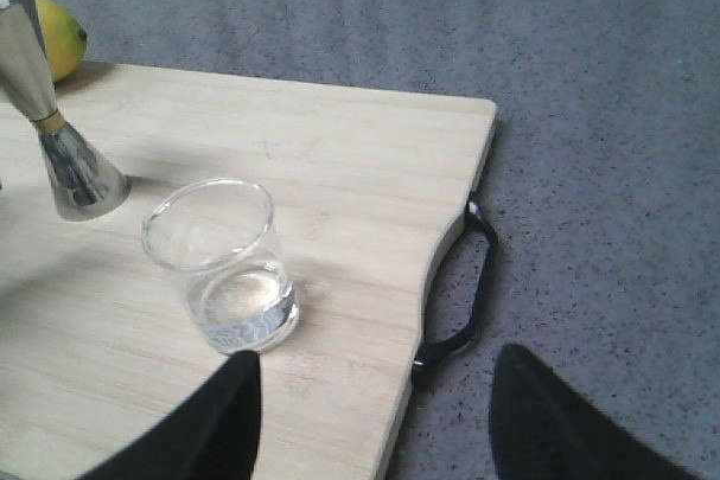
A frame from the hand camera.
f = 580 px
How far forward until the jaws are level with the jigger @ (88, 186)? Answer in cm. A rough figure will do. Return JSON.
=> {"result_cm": 20}
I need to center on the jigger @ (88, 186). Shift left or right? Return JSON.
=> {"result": "left"}
